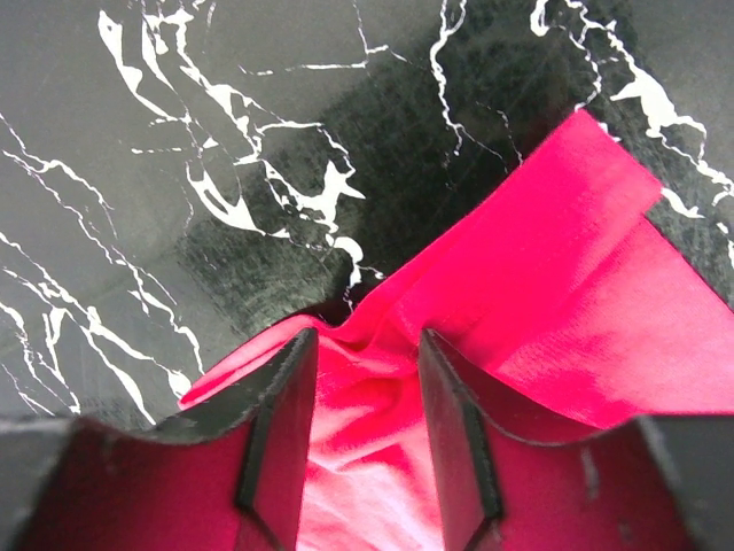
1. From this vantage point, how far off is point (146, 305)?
I'd estimate 6.9 inches.
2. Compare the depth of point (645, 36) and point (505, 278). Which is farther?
It's point (505, 278).
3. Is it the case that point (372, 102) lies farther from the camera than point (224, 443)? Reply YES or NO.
YES
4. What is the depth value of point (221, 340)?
Its depth is about 6.8 inches.
